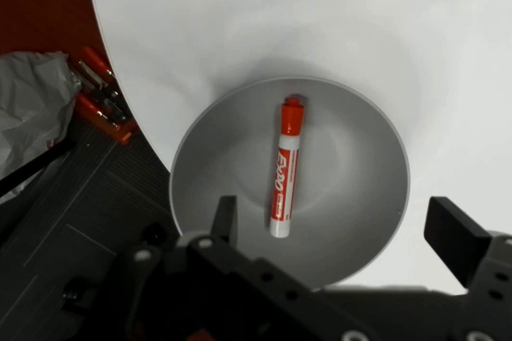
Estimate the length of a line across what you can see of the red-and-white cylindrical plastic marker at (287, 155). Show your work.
True span ≈ 12.0 cm
Endpoints: (278, 237), (294, 97)
Span in pixels = √((294 − 278)² + (237 − 97)²) = 141 px
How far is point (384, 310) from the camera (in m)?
0.088
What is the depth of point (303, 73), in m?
0.291
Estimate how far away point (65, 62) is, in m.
0.929
